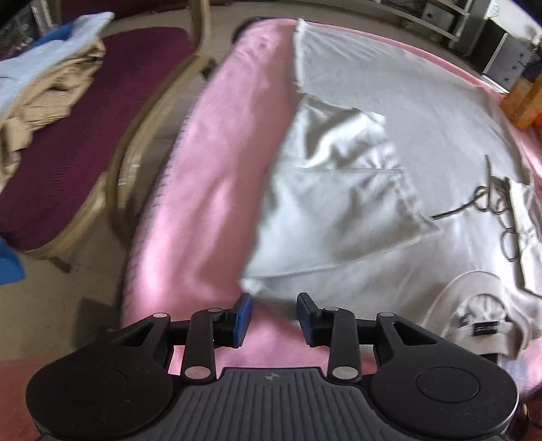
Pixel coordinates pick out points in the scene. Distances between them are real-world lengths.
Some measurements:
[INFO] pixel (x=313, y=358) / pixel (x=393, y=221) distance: 0.125 m
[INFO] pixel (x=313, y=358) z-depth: 0.152 m
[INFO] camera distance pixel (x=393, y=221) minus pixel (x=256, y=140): -0.031 m
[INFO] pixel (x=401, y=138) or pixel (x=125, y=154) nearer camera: Pixel (x=125, y=154)
